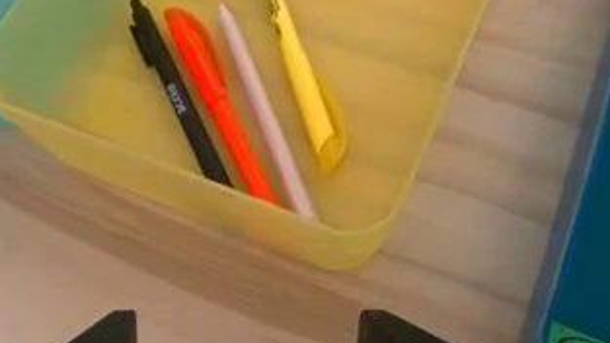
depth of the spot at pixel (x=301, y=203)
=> around 285 millimetres
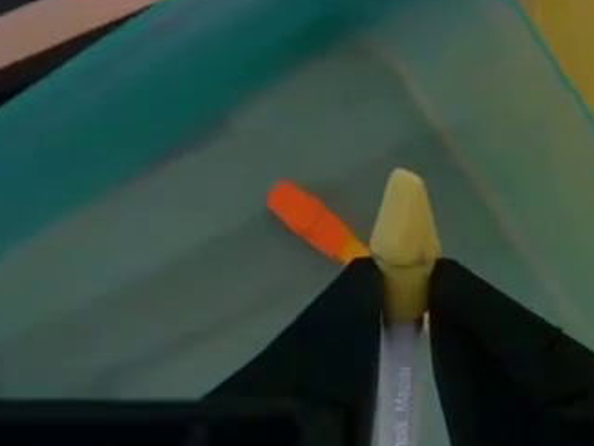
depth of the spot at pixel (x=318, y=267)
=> around 159 millimetres
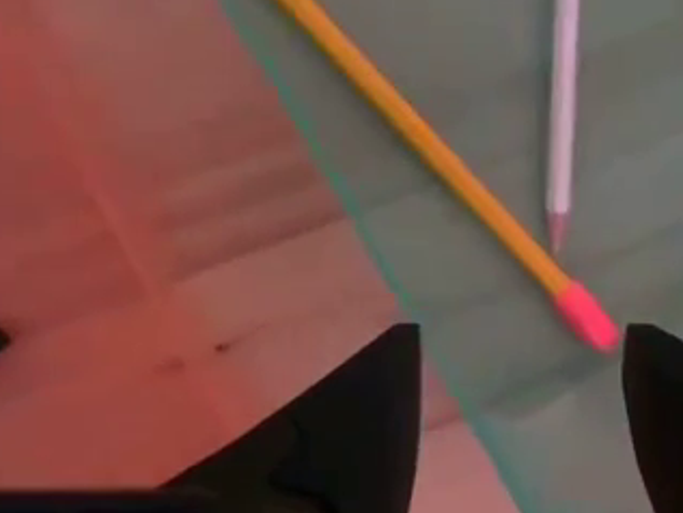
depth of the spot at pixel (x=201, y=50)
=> around 197 millimetres
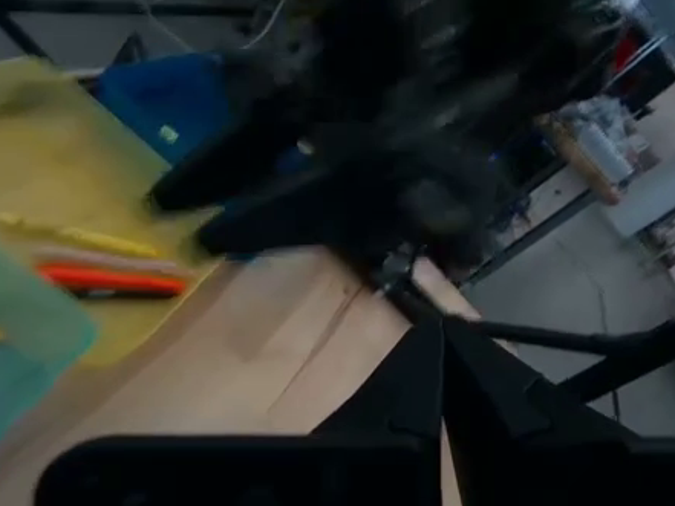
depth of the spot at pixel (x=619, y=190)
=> around 2427 millimetres
